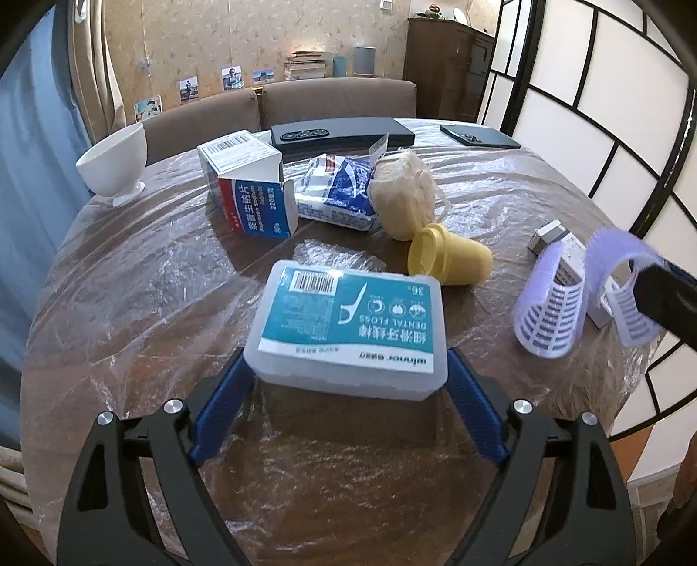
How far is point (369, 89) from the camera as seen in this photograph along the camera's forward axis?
1.24 metres

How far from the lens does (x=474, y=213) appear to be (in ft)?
0.65

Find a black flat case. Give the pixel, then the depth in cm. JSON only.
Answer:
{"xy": [339, 135], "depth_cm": 24.6}

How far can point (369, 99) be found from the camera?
1.28 meters

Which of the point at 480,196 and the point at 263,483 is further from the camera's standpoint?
the point at 480,196

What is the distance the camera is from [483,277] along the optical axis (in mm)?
138

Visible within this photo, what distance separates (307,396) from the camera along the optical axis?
0.11m

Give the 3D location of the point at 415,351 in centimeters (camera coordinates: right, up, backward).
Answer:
(2.6, -2.6, -9.7)

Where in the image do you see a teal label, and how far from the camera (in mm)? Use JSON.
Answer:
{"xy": [350, 326], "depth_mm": 102}

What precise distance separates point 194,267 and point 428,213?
0.495 feet

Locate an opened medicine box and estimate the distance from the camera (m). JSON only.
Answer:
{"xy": [248, 191], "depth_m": 0.144}

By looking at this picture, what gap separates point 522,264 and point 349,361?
0.15 metres

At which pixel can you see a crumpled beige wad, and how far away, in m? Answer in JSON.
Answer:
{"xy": [403, 196], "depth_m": 0.138}

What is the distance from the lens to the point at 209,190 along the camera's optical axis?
207mm

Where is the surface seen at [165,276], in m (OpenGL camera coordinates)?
(-0.118, 0.005, -0.147)

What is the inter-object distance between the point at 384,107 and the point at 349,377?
1667 millimetres

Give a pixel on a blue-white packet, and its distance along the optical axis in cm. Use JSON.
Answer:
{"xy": [334, 191], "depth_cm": 16.7}

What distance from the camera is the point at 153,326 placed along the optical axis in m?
0.12

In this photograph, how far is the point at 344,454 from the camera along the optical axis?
9.5 cm

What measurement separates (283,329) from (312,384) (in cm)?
2.5

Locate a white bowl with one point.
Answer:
(115, 162)

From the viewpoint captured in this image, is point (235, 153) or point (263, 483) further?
point (235, 153)

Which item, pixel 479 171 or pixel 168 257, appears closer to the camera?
pixel 168 257
